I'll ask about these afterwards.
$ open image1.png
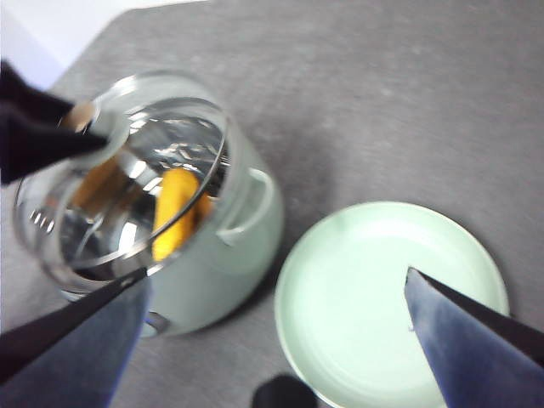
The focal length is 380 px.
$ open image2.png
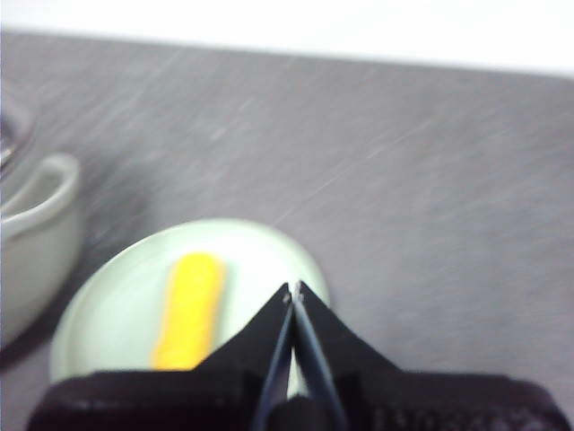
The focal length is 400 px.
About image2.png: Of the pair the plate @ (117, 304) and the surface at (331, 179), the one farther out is the surface at (331, 179).
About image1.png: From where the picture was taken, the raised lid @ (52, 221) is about 0.408 meters away.
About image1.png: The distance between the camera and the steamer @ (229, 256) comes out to 0.355 meters.
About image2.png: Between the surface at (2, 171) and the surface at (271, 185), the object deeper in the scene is the surface at (271, 185).
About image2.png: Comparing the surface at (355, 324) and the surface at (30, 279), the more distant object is the surface at (355, 324).
